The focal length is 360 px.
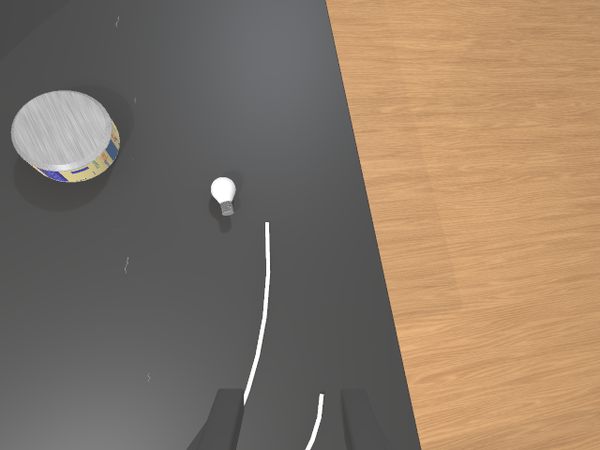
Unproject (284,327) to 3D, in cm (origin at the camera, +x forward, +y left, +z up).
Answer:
(35.5, 1.5, -10.2)

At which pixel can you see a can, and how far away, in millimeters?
[66, 136], 331 millimeters

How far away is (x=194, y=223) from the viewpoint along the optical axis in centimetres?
36.6

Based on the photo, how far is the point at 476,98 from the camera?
1377mm

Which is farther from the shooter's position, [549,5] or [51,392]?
[549,5]

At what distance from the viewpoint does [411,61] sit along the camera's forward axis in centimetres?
136.8

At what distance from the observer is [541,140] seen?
1380 mm

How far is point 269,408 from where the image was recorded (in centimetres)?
33.3

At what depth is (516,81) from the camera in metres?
1.44

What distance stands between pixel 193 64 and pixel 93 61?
10.7 cm

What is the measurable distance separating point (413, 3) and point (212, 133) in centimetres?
143.9

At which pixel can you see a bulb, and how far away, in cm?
(224, 194), 35.8 cm

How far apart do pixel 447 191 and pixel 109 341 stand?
1165mm

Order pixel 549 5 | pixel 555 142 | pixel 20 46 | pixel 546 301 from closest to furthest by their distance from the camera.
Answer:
pixel 20 46
pixel 546 301
pixel 555 142
pixel 549 5

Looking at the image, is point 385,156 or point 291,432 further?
point 385,156

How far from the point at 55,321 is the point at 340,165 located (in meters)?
0.32

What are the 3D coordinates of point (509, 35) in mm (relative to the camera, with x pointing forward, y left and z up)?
(1504, -881, 799)

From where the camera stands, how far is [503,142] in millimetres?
1344

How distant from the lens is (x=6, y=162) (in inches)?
13.74
